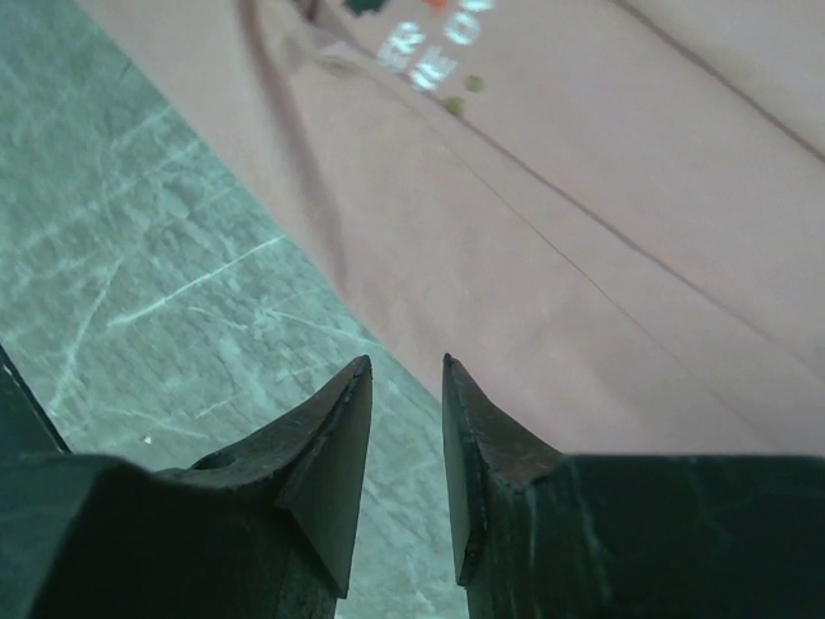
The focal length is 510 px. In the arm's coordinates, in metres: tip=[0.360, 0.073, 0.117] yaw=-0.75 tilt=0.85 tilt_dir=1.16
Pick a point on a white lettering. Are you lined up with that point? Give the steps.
White lettering: pixel (432, 52)
Going straight down, the gripper lands at: (490, 326)
Error right in the picture ≈ -0.027 m
Error up in the picture ≈ 0.130 m
Picture right, in the arm's axes = (cos(yaw), sin(yaw)) = (cos(-0.75), sin(-0.75)) = (0.732, -0.682)
Picture up, in the arm's axes = (-sin(yaw), cos(yaw)) = (0.682, 0.732)
Move = error right · picture right + error up · picture up = -0.027 · (0.732, -0.682) + 0.130 · (0.682, 0.732) = (0.069, 0.114) m
Target = tip + move = (0.360, 0.073) + (0.069, 0.114) = (0.429, 0.187) m
Distance to move = √(0.069² + 0.114²) = 0.133 m
Lined up (within 0.02 m)? 0.133 ≥ 0.02, so no
